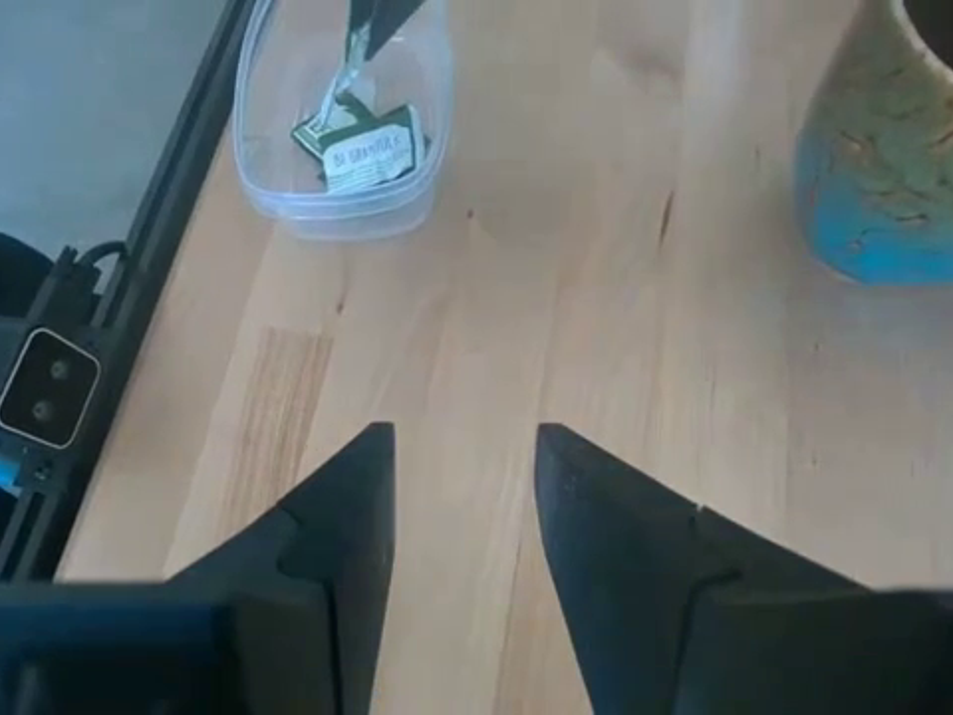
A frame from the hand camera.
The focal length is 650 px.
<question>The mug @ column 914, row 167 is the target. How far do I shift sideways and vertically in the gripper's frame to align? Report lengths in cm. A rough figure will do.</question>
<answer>Shift 14 centimeters right and 4 centimeters up.</answer>
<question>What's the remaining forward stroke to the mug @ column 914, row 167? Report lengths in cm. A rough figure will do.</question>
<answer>10 centimeters in the pointing direction.</answer>
